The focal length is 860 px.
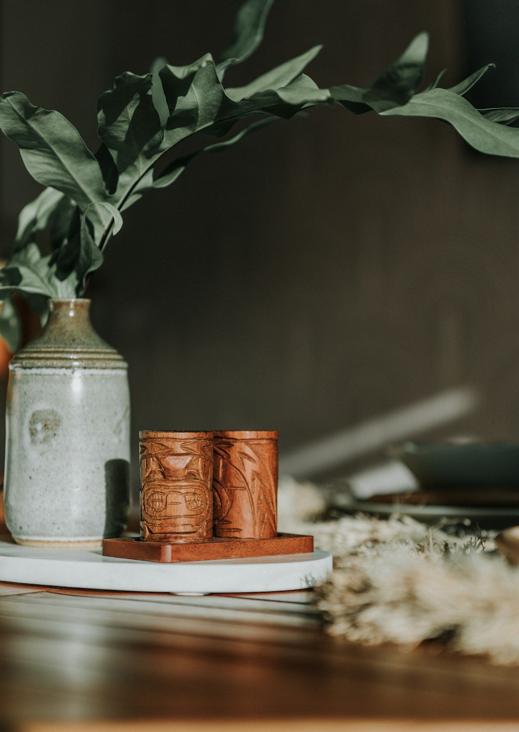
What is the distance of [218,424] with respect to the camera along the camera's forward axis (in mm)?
3189

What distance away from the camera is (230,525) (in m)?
0.74

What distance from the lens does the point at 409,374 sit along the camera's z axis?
9.63 feet

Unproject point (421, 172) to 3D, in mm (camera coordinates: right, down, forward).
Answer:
(552, -662, 2949)

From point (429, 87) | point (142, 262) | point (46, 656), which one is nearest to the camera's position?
point (46, 656)

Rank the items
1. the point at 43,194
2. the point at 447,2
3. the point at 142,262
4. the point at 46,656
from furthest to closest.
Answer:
the point at 142,262 > the point at 447,2 > the point at 43,194 > the point at 46,656

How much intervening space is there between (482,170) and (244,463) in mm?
2365

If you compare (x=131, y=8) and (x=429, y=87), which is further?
(x=131, y=8)

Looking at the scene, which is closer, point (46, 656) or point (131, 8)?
point (46, 656)

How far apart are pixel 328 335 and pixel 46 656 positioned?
8.60 ft

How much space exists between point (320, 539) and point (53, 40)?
10.4ft

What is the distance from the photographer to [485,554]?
0.64m

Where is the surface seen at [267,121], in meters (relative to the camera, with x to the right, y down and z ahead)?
(0.01, -0.26, 0.91)

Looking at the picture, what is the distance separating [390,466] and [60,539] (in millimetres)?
2243

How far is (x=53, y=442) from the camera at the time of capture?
2.72 ft

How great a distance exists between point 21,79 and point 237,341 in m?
1.44

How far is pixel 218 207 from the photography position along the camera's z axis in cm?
327

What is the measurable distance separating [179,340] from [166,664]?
113 inches

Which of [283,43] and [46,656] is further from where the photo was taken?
[283,43]

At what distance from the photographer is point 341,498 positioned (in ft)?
3.83

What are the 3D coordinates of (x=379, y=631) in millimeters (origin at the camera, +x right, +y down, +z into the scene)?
(70, 154, 500)

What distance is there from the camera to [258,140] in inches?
127

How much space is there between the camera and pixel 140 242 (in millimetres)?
3412
